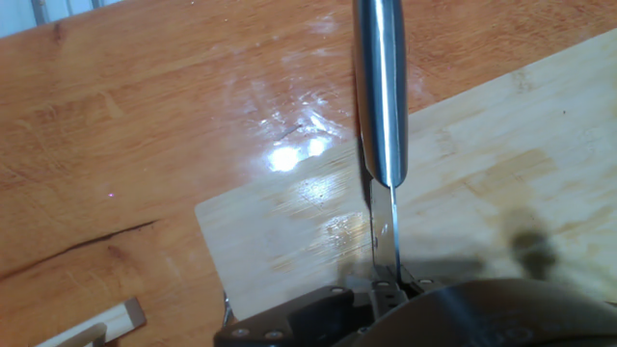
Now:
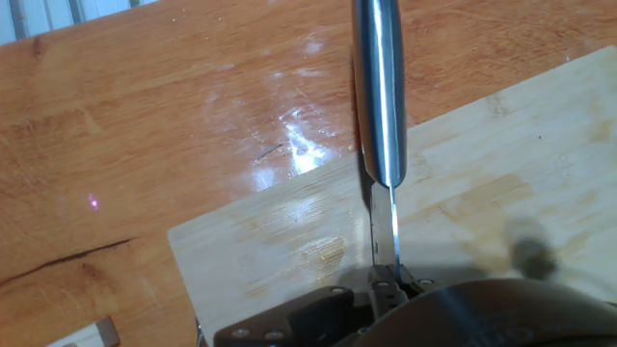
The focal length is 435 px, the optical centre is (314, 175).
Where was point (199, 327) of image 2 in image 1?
[226, 301]
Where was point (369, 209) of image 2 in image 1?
hidden
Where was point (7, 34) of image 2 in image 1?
[27, 20]
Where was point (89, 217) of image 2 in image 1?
[113, 200]
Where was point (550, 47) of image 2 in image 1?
[571, 22]
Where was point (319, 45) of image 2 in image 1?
[338, 25]
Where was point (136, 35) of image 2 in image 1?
[155, 18]
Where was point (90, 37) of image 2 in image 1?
[109, 21]
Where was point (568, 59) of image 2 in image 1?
[588, 35]
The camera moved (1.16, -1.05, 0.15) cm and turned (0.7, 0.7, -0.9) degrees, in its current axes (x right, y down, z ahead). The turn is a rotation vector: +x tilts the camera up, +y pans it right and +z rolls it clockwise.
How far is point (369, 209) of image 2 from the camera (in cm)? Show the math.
Same point in image 1: hidden, so can't triangulate
Depth: about 28.4 cm
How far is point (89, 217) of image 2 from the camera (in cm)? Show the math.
Same point in image 1: (113, 200)
Lens distortion: small
Corrected for the turn = (113, 200) rotated by (-0.7, -0.7, 0.9) degrees = (106, 202)
Parallax in x = 106 - 89 = 17 px
Pixels from centre = 106 - 314 = -208 px
Depth = (focal length * move right - pixels from centre * move ahead) / parallax = (435 * 1.16 - (-208) * 0.15) / 17 = (504.6 - (-31.2)) / 17 = 535.8 / 17 = 31.5 cm
